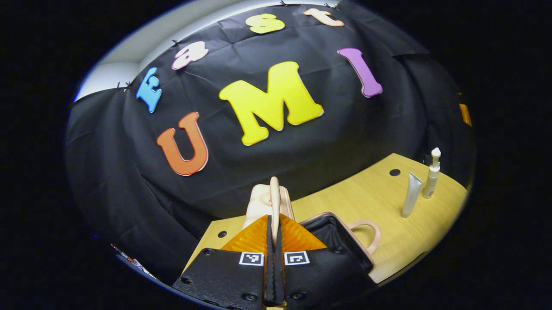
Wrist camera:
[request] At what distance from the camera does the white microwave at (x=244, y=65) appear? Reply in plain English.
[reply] I don't see the white microwave anywhere in the frame.
